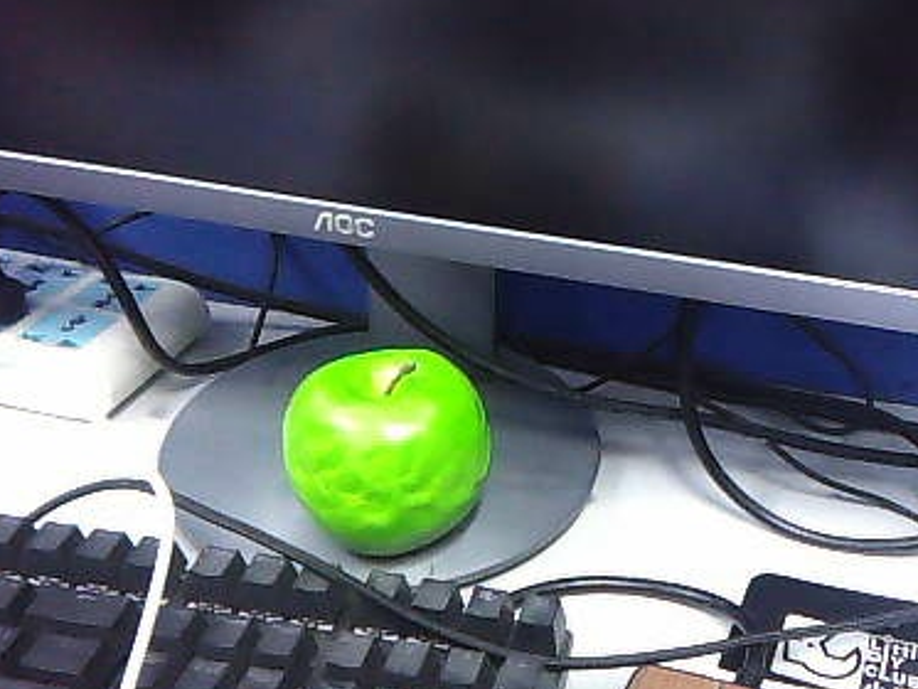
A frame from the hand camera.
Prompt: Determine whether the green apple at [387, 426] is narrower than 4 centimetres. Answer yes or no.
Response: No

